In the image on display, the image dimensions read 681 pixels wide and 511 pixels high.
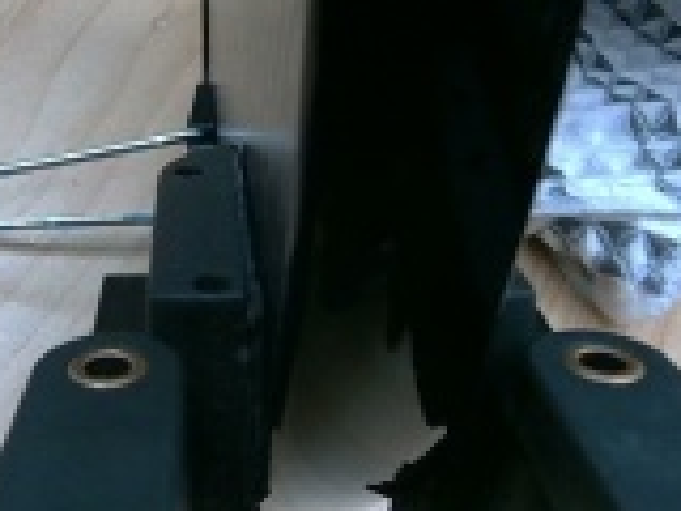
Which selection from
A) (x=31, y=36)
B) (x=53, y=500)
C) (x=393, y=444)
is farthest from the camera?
(x=31, y=36)

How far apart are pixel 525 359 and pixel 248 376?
0.02 meters

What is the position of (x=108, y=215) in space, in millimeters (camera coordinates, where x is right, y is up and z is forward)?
(-51, 9, 197)

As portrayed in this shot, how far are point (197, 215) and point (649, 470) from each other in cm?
4.9

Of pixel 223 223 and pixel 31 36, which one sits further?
pixel 31 36

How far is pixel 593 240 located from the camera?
0.733ft

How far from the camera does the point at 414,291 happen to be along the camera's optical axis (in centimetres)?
7.6

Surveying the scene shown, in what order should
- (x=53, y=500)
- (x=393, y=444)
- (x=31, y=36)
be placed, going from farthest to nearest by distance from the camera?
(x=31, y=36)
(x=393, y=444)
(x=53, y=500)

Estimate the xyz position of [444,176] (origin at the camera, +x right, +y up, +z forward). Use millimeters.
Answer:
(7, 6, 69)

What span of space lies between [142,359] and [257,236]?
2.0 cm

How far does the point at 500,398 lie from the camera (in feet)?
0.28

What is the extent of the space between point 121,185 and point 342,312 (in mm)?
141

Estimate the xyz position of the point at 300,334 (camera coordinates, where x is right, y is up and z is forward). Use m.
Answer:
(-0.004, -0.007, 0.078)

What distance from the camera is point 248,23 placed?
98 millimetres

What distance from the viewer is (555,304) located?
0.22 metres

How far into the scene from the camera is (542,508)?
8.0 centimetres

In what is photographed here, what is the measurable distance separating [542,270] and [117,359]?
0.17 m

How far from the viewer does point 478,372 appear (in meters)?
0.08

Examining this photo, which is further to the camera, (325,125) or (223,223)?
(223,223)

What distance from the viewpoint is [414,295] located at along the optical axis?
0.250 feet

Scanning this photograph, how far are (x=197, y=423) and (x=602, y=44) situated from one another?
20.6 centimetres

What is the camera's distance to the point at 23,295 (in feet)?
0.59

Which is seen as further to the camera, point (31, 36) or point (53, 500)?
point (31, 36)
